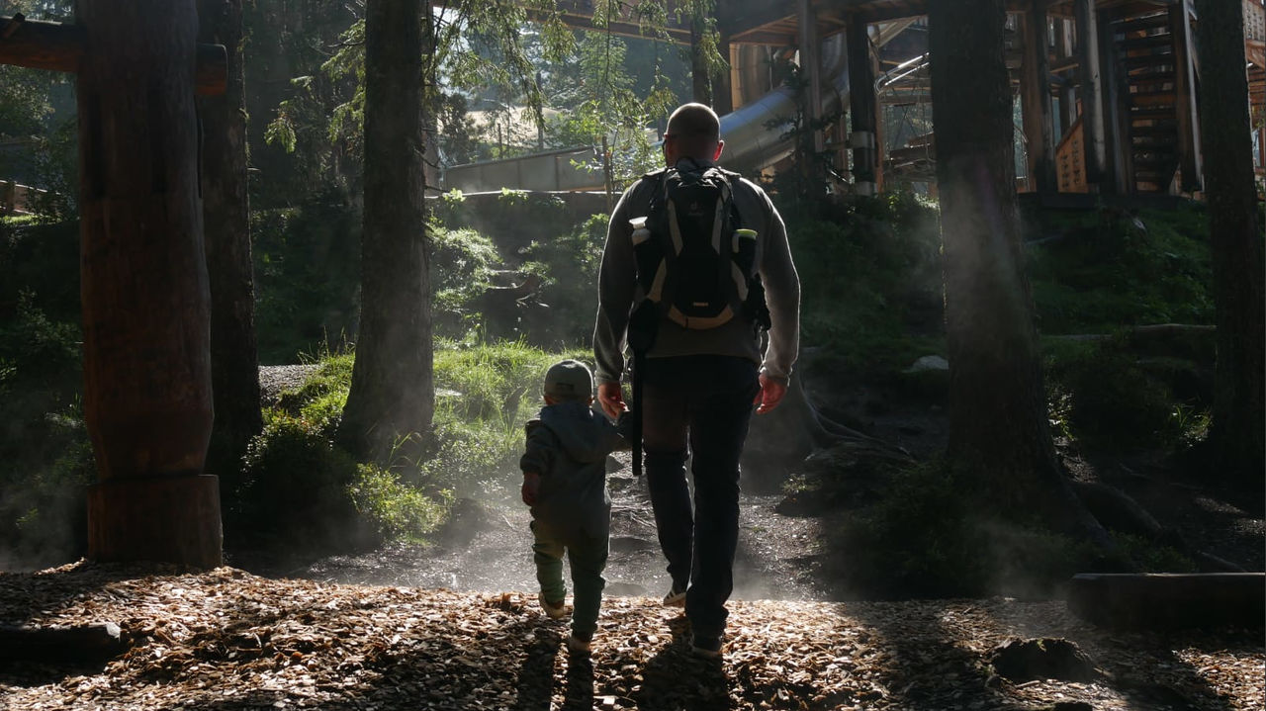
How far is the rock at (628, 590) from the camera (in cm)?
727.7
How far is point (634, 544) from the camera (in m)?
8.836
